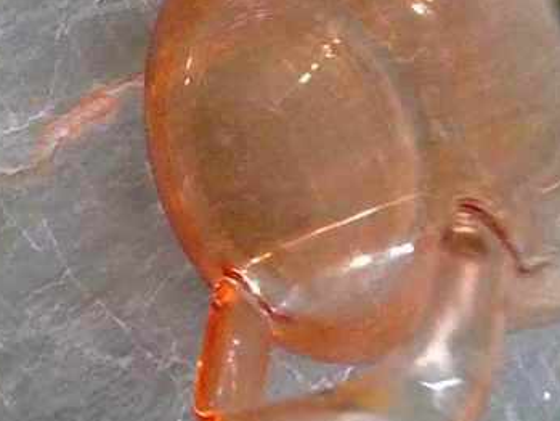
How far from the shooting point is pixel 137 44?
135 millimetres

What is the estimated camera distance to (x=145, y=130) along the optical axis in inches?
5.23

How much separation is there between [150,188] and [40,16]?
40 mm

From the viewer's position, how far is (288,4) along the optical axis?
0.127 metres

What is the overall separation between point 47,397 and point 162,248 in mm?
38

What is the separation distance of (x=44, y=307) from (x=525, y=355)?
156 millimetres

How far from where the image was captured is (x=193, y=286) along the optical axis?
0.134 metres

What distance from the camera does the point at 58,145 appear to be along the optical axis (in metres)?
0.121

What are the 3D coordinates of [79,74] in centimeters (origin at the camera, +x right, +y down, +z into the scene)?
(-4.0, -2.7, 12.6)

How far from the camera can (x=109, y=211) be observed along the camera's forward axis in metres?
0.125

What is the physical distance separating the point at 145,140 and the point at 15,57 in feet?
0.098

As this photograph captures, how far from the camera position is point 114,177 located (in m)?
0.127

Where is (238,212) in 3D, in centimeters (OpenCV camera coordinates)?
(-0.8, 0.1, 12.1)

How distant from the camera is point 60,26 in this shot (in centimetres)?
12.5
